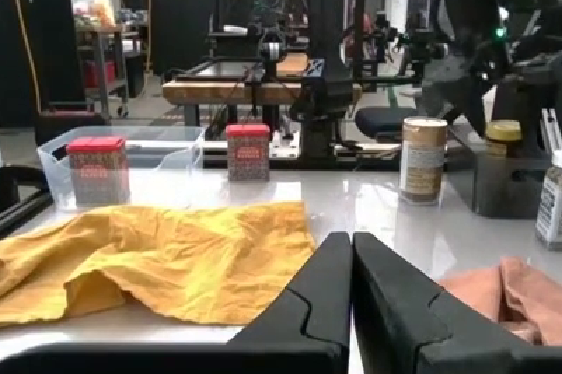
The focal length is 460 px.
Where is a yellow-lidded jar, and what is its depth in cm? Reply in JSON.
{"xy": [503, 129], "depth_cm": 56.2}
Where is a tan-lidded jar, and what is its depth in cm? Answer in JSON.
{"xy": [423, 129], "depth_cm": 59.4}
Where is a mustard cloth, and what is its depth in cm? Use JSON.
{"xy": [205, 264], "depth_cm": 45.4}
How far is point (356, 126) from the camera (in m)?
2.83
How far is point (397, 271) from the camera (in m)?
0.08
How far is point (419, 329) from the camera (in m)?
0.06
